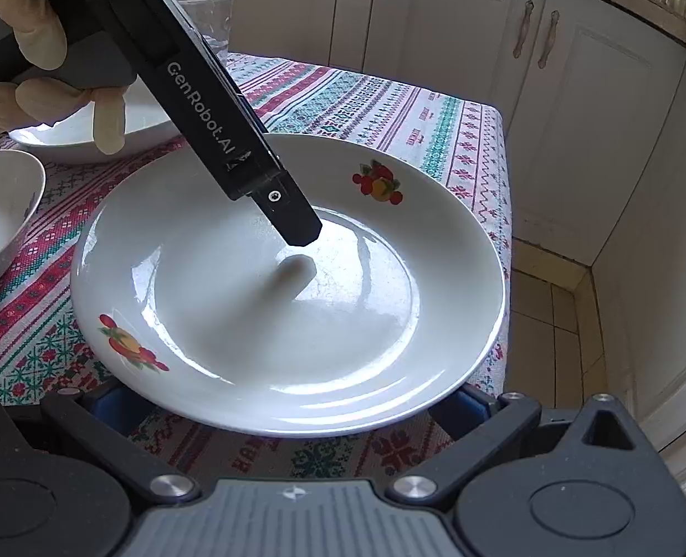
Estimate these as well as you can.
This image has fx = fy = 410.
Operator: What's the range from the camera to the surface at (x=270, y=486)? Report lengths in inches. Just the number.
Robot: 2.2
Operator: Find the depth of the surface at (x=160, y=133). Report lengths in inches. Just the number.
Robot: 10.0
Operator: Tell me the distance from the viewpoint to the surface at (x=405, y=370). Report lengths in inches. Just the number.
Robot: 5.4
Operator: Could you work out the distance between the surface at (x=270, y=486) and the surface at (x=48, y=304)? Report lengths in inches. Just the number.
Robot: 6.8
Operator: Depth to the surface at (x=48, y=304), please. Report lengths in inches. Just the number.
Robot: 6.5
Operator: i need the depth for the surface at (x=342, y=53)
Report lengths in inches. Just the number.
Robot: 35.4
